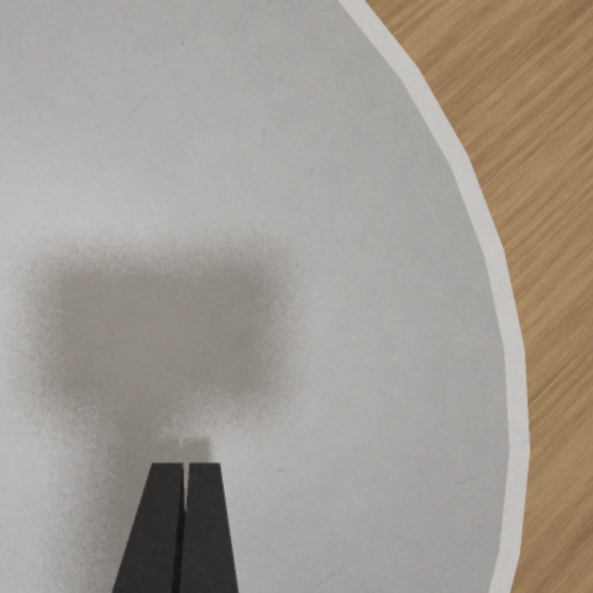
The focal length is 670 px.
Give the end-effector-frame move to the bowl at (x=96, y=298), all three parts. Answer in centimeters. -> 1.7cm to the left, 1.7cm up, 2.9cm forward
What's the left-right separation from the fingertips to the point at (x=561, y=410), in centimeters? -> 7.5cm to the right
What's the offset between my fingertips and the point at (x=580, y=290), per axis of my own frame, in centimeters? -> 8.1cm to the right, 0.7cm up, 5.1cm forward
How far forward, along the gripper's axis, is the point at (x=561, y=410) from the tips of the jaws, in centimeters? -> about 3.8cm
